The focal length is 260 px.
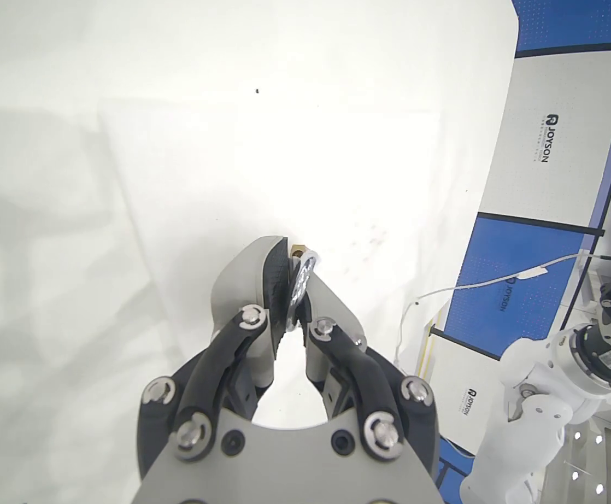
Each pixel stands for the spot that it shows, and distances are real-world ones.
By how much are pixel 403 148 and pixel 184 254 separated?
22.0cm

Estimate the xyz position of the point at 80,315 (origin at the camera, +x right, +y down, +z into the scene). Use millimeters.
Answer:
(-90, 25, 96)

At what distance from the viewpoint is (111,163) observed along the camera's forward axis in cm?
9.2

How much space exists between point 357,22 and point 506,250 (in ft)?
10.34

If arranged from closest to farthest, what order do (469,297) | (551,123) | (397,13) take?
1. (397,13)
2. (551,123)
3. (469,297)

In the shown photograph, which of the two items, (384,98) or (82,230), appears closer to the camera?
(82,230)

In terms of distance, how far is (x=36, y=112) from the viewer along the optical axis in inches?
2.86

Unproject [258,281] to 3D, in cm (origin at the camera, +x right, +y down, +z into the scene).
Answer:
(-1.8, 1.1, 10.1)

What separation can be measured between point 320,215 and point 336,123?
0.06 meters

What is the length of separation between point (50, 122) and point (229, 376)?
98 mm

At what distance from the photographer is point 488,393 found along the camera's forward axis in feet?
9.76

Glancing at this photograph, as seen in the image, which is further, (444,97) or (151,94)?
(444,97)

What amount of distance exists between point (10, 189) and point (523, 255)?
329.1 centimetres

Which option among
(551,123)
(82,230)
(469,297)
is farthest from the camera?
(469,297)

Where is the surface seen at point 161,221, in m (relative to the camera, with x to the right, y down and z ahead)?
(-0.062, -0.013, 0.110)

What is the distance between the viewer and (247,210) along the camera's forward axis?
14.2 centimetres

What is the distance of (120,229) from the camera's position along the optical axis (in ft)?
0.33

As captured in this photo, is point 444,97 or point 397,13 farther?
point 444,97

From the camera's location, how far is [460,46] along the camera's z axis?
289 mm

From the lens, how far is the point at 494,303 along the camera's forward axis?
275.4 cm

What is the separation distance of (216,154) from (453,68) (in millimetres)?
306

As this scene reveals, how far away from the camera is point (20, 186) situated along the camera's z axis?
0.07m

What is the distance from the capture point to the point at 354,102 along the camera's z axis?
7.15 inches
